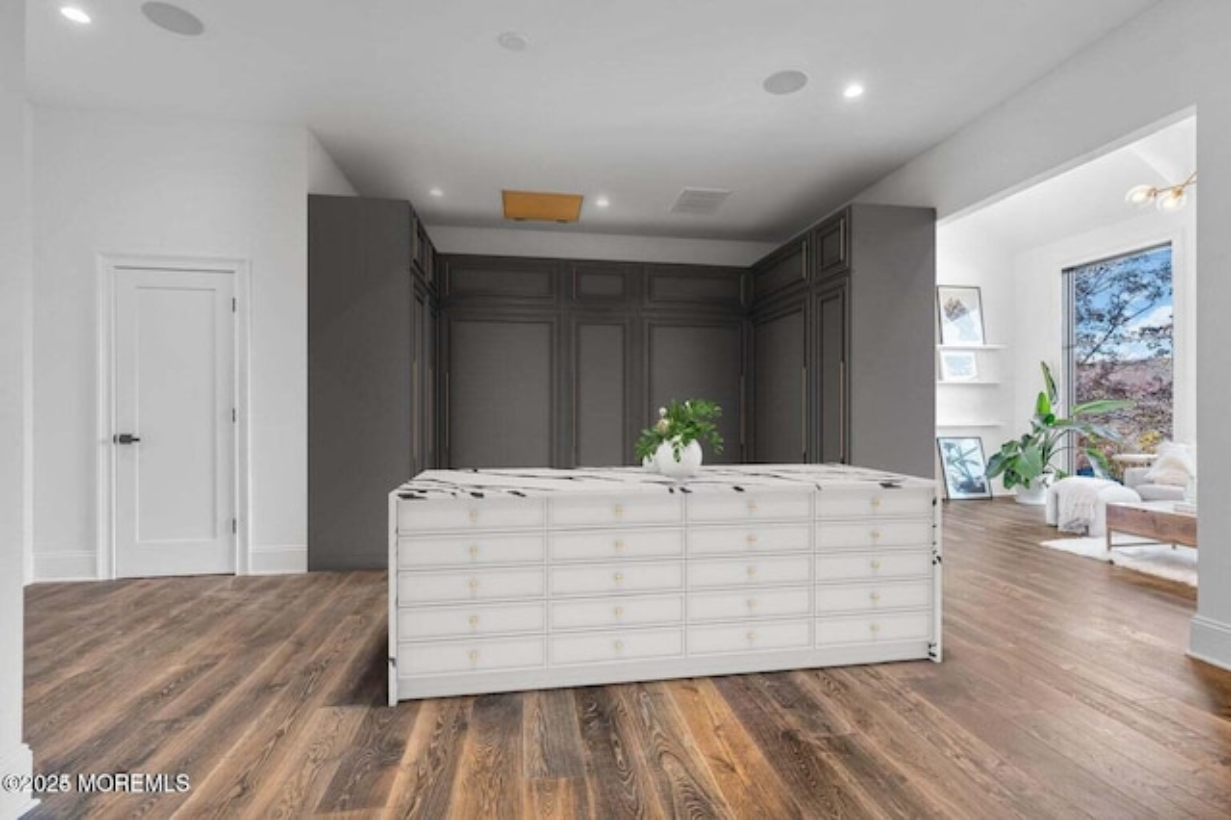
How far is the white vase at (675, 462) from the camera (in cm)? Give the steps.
Endpoints: (653, 459), (702, 459)
Physical span ≈ 22.0 cm
Apparent span = 702 - 653 = 49 px
Focal length ≈ 590 px
Distance = focal length × physical span / apparent span = 590 × 22.0 / 49 = 264.9 cm
